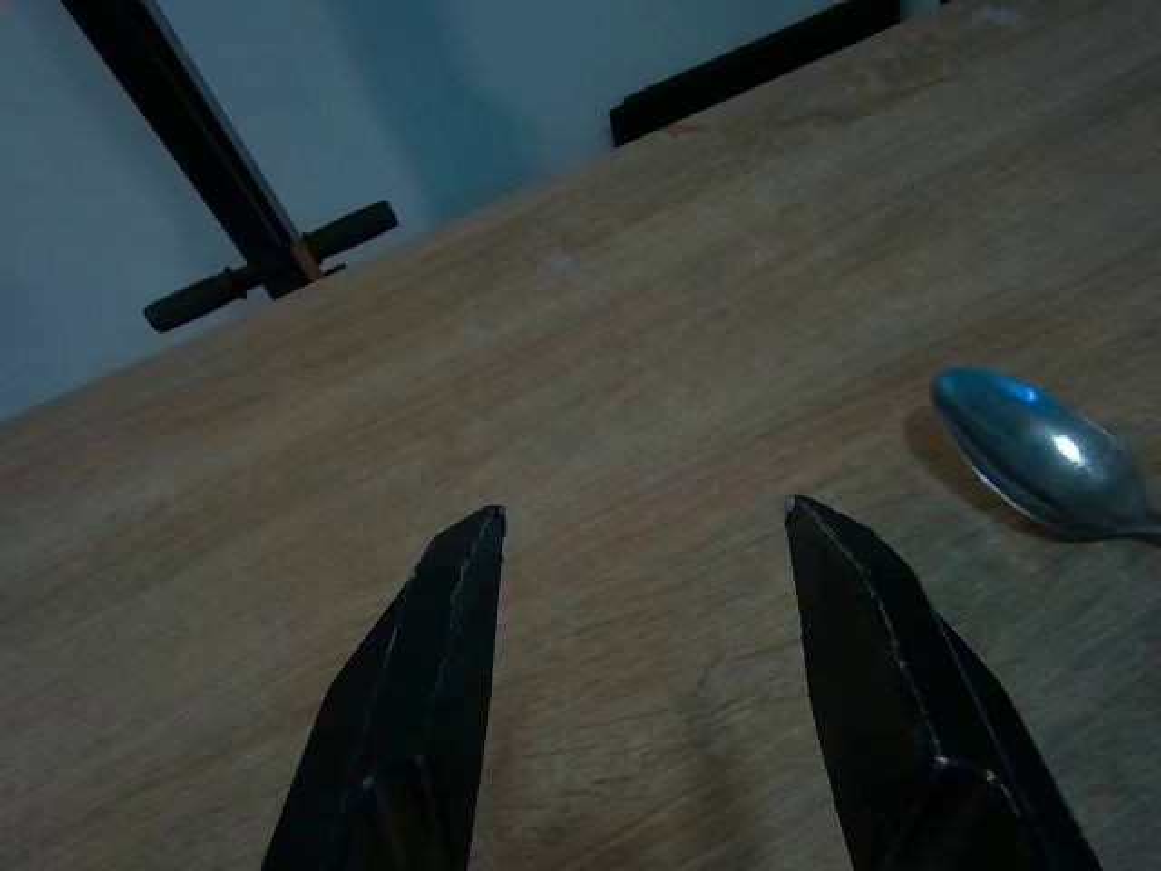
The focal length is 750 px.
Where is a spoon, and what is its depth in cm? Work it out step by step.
Pixel: (1042, 454)
Opposite edges: (1014, 507), (1077, 411)
Apparent size = √((1077 - 1014)² + (507 - 411)²) = 115 px
Actual size ≈ 3.3 cm
Distance = focal length · actual size / apparent size = 750 · 3.3 / 115 = 21.5 cm
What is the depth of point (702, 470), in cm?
25.6
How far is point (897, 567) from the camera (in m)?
0.08
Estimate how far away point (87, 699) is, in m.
0.25
